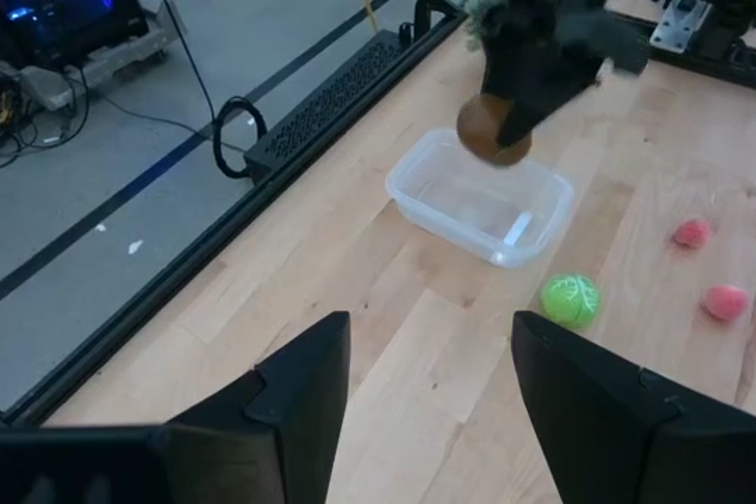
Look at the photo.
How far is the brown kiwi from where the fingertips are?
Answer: 27.9 cm
